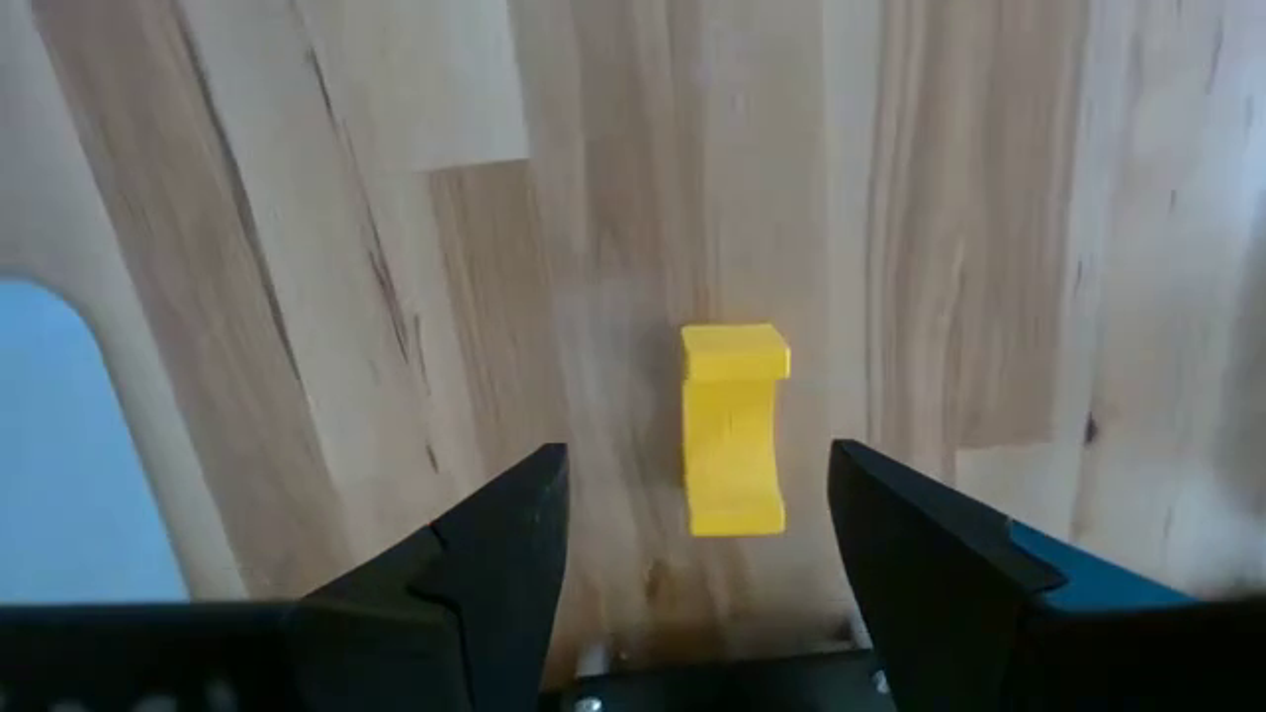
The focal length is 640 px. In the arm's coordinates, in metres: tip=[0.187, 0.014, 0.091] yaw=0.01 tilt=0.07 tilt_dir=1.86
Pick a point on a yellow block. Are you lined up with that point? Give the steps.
Yellow block: at (736, 355)
Spot straight below the gripper: (684, 325)
Gap right in the picture ≈ 0.015 m
Gap up in the picture ≈ -0.005 m
Picture right, in the arm's axes = (cos(yaw), sin(yaw)) = (cos(0.01), sin(0.01)) = (1.000, 0.010)
Picture up, in the arm's axes = (-sin(yaw), cos(yaw)) = (-0.010, 1.000)
Move = gap right × picture right + gap up × picture up = 0.015 × (1.000, 0.010) + (-0.005) × (-0.010, 1.000) = (0.015, -0.005) m
New position = tip + move = (0.187, 0.014) + (0.015, -0.005) = (0.202, 0.009) m
Distance to move = √(0.015² + (-0.005)²) = 0.016 m
Lined up (within 0.02 m)? 0.016 < 0.02, so yes
